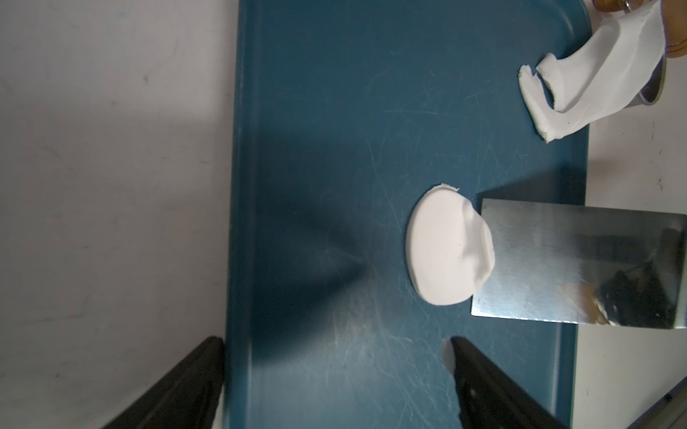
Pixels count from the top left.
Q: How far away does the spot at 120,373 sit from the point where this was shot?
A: approx. 9.0 cm
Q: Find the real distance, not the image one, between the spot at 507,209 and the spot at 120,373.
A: approx. 21.0 cm
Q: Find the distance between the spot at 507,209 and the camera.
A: approx. 15.6 cm
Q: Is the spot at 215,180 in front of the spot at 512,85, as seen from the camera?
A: yes
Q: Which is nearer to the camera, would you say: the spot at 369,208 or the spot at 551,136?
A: the spot at 369,208
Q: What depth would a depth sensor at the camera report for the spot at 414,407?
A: approx. 14.0 cm
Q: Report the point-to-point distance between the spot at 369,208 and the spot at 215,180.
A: approx. 7.2 cm
